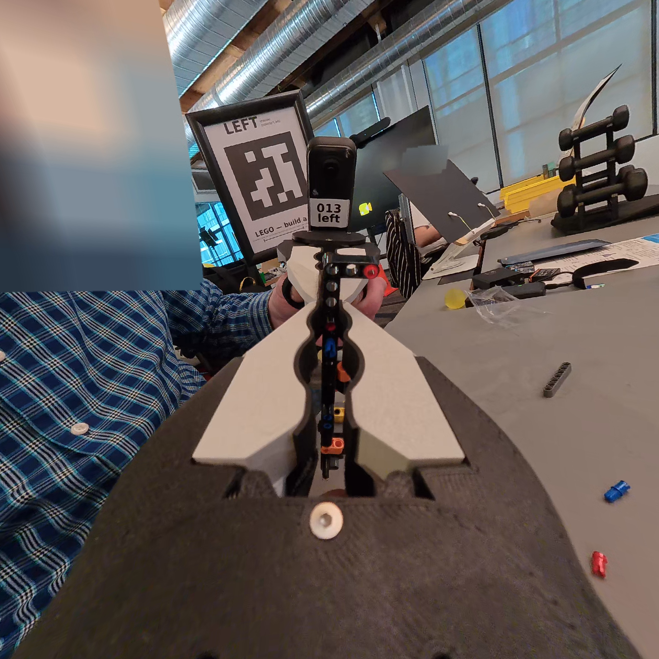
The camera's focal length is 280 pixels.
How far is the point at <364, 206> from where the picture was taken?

3.7 meters.

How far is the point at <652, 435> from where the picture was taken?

0.2 meters.

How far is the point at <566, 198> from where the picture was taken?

0.8 meters.

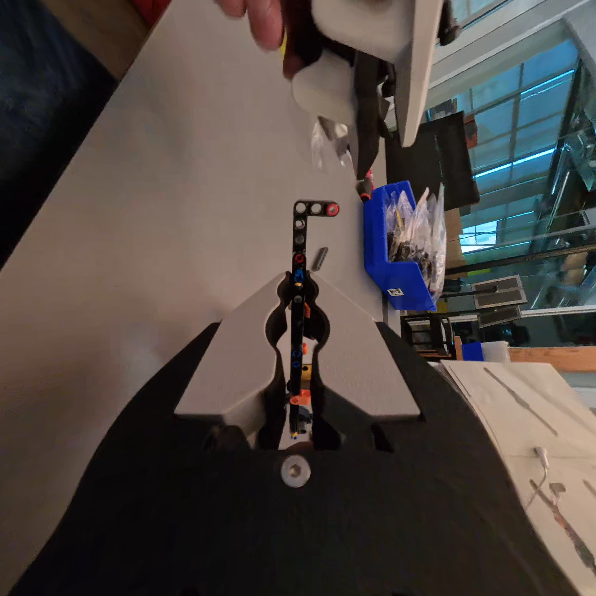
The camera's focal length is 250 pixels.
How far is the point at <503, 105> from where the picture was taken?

4.2 meters.

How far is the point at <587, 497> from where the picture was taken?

0.3 meters.

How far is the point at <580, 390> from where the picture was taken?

2.8 meters.

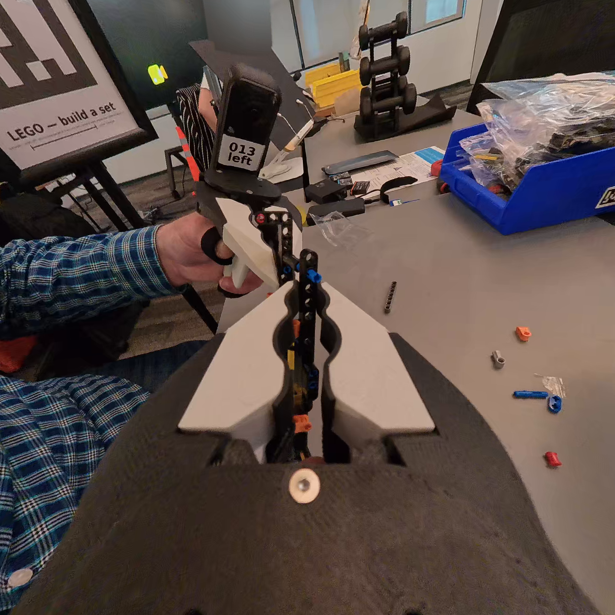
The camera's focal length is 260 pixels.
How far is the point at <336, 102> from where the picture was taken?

1.3 meters.

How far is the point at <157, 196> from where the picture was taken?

3.6 meters.

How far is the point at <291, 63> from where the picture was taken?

3.7 meters.

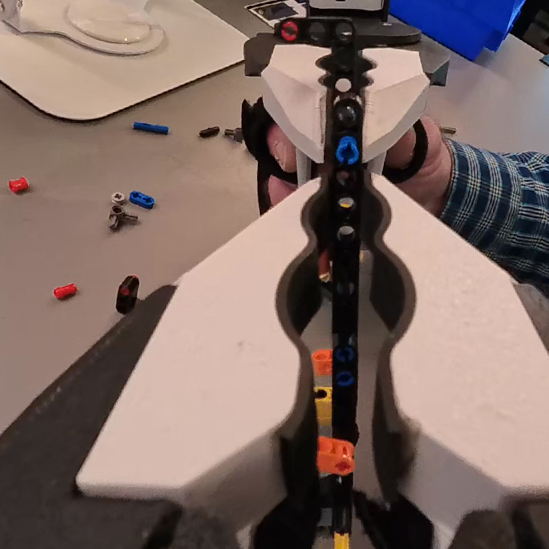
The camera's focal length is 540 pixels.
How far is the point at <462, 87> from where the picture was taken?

0.6 meters.

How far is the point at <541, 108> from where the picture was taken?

0.6 meters.

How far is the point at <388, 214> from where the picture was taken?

0.1 meters.

